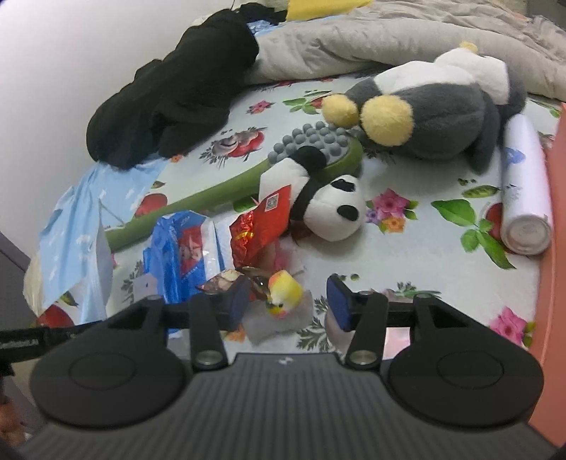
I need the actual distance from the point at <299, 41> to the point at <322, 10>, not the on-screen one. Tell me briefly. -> It's about 95.8 cm.
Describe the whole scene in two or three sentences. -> A black gripper reaches over a white cloth printed with flowers, fruit and leaves. Soft toys, a green handle-like object and small red, blue and yellow items are scattered on the cloth, with a white cylinder at the right. Black and light-coloured fabrics lie bunched up along the back.
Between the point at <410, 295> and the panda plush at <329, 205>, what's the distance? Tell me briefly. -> approx 10.6 cm
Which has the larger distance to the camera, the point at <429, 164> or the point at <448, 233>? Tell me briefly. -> The point at <429, 164> is the farther one.
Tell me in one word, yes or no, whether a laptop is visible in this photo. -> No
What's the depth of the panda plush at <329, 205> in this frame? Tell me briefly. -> About 21.8 cm.
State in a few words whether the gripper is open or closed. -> Open
